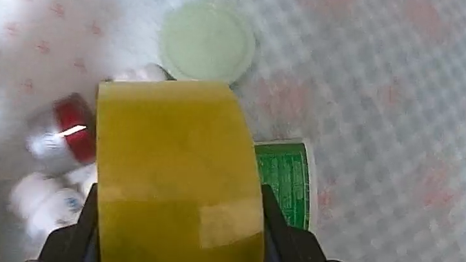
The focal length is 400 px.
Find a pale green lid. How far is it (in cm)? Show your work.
Location: (210, 40)
Opposite edges: (158, 35), (255, 46)
Size in the image = √((255 − 158)² + (46 − 35)²) = 98 px
Real size ≈ 6.9 cm
Distance from the camera = focal length × real size / size in the image = 400 × 6.9 / 98 = 28.2 cm
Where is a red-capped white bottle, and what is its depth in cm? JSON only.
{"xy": [64, 133], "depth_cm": 26.0}
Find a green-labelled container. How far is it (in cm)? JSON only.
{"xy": [283, 181], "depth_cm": 22.1}
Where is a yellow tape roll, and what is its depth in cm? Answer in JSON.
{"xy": [177, 211], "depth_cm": 9.4}
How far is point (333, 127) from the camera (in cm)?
29.0
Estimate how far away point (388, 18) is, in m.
0.317
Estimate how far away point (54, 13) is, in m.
0.335
